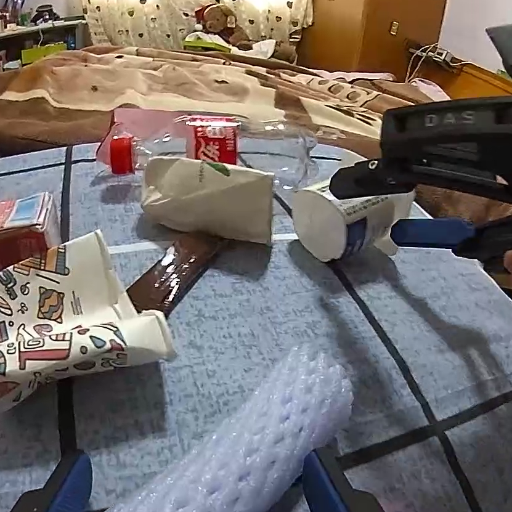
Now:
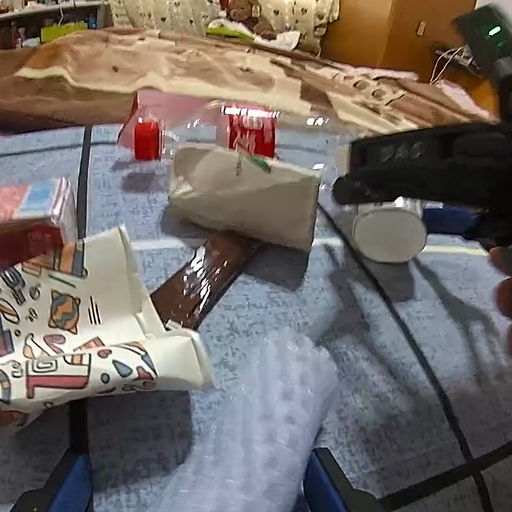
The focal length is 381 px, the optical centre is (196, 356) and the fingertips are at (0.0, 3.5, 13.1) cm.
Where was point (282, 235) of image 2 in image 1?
[244, 231]
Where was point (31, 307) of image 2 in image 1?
[22, 301]
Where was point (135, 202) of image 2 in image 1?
[113, 212]
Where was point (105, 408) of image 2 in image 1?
[88, 385]
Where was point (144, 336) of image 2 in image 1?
[118, 319]
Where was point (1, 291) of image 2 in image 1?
out of view
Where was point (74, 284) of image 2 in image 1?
[58, 281]
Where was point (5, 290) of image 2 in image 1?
[0, 287]
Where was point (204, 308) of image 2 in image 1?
[174, 298]
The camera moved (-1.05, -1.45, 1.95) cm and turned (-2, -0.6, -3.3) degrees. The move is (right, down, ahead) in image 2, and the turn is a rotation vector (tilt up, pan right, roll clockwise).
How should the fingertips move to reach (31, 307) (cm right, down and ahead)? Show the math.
Same point in image 1: (22, 301)
Lens distortion: too large to triangulate
Depth by eye ≈ 12.3 cm
Right of the camera ≈ -5.7 cm
Down from the camera ≈ -1.7 cm
From the fingertips = (right, down, depth) − fingertips = (-5.7, -1.7, 12.3) − (0.0, 3.5, 13.1) = (-5.7, -5.2, -0.8) cm
Would the fingertips close on that exact spot? no
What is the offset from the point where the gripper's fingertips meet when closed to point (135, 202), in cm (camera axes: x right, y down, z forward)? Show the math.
Same point in image 1: (113, 212)
Lens distortion: too large to triangulate
Depth by eye ≈ 22.1 cm
Right of the camera ≈ -3.7 cm
Down from the camera ≈ -9.6 cm
From the fingertips = (right, down, depth) − fingertips = (-3.7, -9.6, 22.1) − (0.0, 3.5, 13.1) = (-3.7, -13.1, 9.0) cm
Would the fingertips close on that exact spot? no
